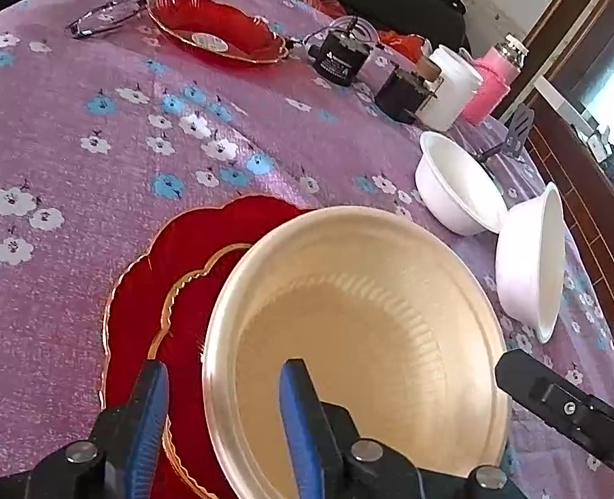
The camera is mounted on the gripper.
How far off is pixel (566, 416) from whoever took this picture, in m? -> 0.142 meters.
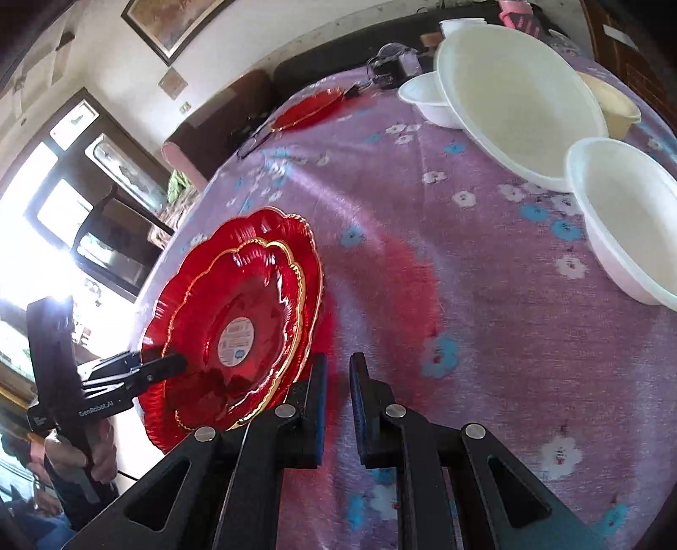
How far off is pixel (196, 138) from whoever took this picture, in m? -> 1.109 meters.
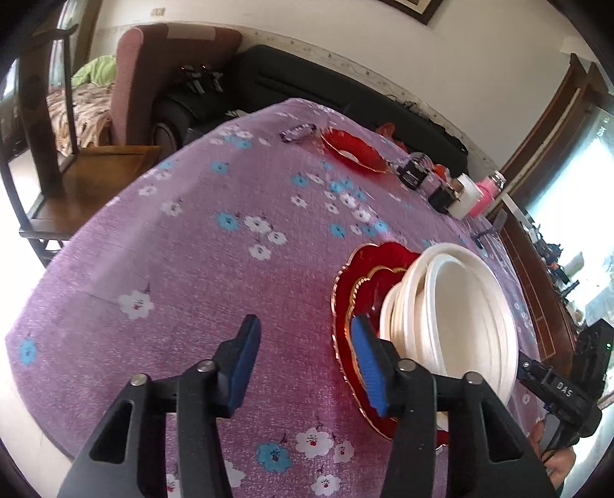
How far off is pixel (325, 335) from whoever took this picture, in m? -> 0.190 meters.
